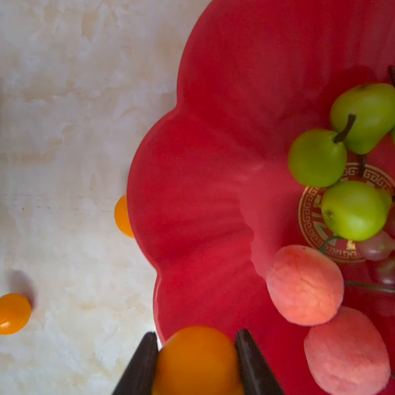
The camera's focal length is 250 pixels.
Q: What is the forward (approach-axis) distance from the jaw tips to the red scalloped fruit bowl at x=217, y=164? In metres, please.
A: 0.090 m.
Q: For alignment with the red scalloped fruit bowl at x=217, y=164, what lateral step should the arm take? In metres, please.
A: It comes to 0.014 m right.
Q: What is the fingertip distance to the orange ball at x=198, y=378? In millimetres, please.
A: 18 mm from the fingertips.
